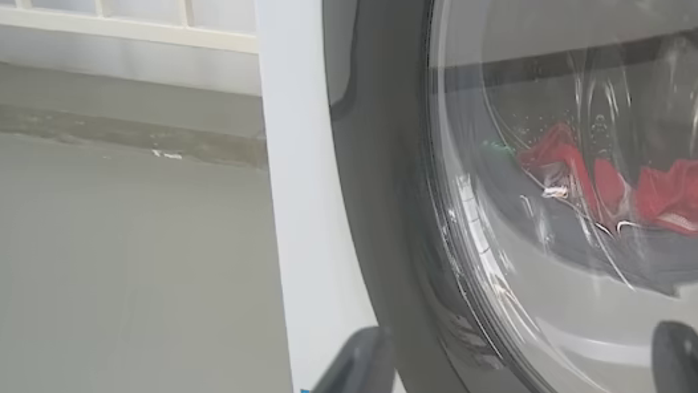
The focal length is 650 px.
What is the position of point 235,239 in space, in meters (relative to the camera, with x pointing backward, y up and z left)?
(-1.282, -0.086, 0.202)

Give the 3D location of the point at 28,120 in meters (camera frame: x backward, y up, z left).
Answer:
(-1.795, 0.168, 0.740)

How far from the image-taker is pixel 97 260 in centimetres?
123.6

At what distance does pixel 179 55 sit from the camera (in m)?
1.824

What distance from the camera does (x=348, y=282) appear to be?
1.905 ft

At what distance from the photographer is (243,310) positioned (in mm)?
1058

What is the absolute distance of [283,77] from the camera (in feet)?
1.717

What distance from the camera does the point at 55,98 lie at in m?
1.820

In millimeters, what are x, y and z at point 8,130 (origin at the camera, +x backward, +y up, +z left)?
(-1836, 146, 802)

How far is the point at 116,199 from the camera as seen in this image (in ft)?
4.805

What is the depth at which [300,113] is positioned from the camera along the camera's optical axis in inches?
20.83

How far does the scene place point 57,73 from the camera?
2002 mm

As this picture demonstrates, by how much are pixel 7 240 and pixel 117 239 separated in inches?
7.33
